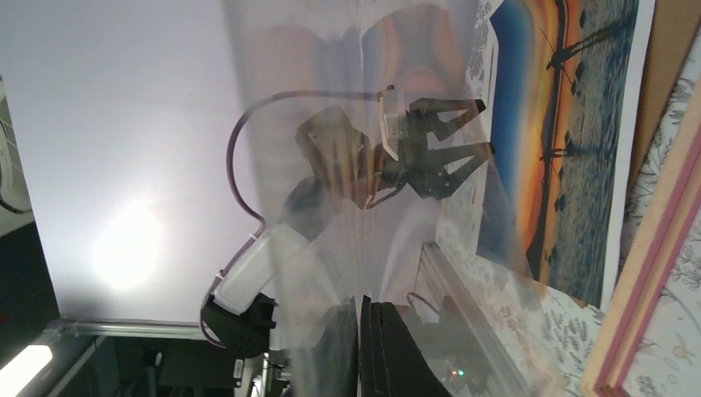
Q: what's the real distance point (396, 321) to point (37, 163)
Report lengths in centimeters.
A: 100.3 cm
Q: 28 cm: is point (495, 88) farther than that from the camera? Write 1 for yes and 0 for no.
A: 1
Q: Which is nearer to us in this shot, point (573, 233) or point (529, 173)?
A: point (573, 233)
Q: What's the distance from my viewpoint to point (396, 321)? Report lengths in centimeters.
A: 7.7 cm
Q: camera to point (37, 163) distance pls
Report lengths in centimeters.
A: 77.9 cm
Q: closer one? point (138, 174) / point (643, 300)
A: point (643, 300)
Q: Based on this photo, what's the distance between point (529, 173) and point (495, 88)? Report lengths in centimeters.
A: 19.0 cm
